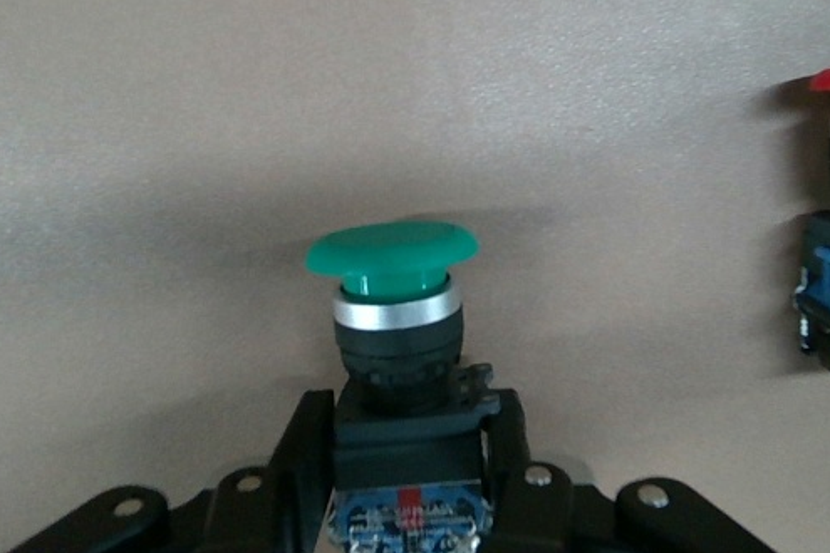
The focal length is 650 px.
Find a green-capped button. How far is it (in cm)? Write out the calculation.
Location: (393, 262)
Endpoints: (307, 262), (458, 262)
Size in the image = 458 - 307 = 151 px
Physical size ≈ 3.3 cm
Distance = focal length * physical size / size in the image = 650 * 3.3 / 151 = 14.2 cm
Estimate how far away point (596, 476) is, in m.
0.178
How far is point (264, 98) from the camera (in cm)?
17.0
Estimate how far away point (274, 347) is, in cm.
17.5
